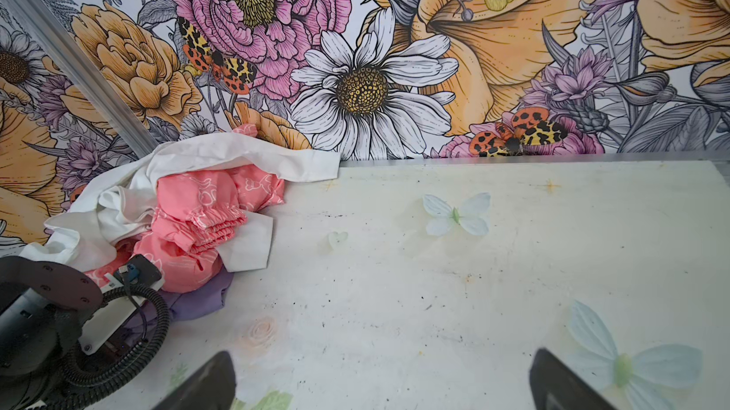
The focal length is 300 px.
Is the coral-pink cloth at (x=205, y=198) leftward or rightward of the gripper? Use a full sentence.
The lateral correction needed for the coral-pink cloth at (x=205, y=198) is to the left.
How far should the end effector advance along its axis to be level with the coral-pink cloth at (x=205, y=198)? Use a full sentence.
The approach depth from the fingertips to the coral-pink cloth at (x=205, y=198) is about 0.331 m.
